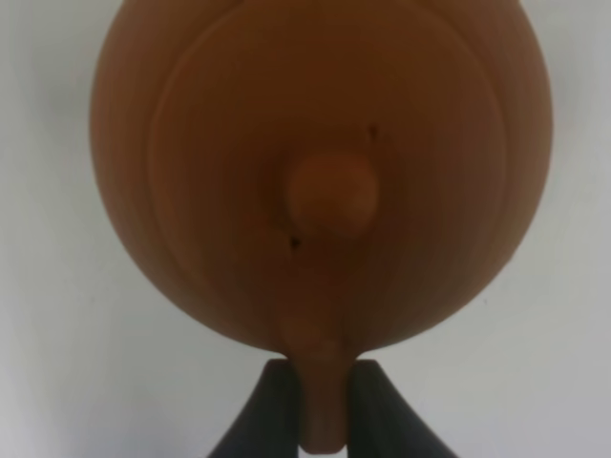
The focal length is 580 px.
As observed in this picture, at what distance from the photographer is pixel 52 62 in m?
0.193

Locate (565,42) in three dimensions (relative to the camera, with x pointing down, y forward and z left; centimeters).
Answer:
(-5.7, 18.1, -8.1)

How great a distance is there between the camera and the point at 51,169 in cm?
20.6

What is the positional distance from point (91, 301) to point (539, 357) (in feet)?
0.568

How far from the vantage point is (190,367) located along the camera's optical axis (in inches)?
9.20

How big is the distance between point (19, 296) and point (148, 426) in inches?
2.93

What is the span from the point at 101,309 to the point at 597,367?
0.627ft

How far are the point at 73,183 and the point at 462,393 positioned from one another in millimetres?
167

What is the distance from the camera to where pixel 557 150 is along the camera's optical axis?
193mm

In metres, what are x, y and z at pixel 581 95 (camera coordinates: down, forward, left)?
(-0.042, 0.186, -0.088)

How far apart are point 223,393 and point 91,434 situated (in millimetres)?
62

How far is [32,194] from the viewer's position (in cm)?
21.0

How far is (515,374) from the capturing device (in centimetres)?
22.7

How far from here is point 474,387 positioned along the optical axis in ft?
0.754

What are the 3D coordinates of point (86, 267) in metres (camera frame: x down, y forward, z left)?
(0.016, 0.220, 0.082)

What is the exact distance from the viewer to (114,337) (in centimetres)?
23.0

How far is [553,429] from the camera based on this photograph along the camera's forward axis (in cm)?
23.5

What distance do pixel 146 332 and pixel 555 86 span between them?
171 millimetres
